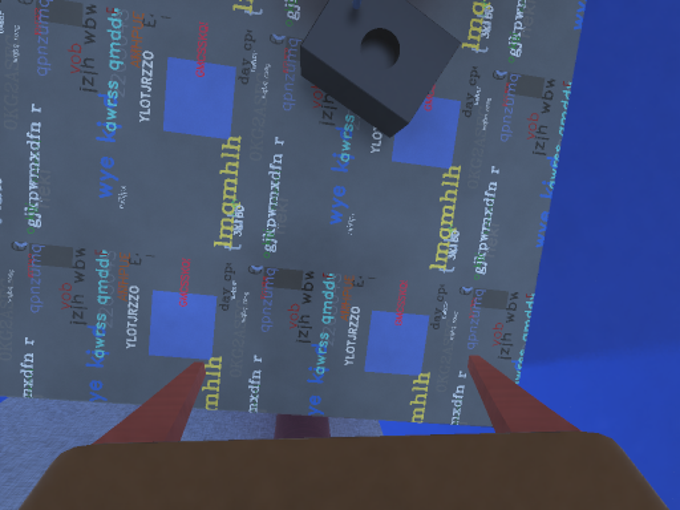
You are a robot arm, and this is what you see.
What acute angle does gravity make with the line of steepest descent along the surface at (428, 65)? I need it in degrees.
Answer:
90
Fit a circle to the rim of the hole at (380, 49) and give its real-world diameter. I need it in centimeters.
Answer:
2
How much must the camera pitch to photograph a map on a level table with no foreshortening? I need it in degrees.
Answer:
9
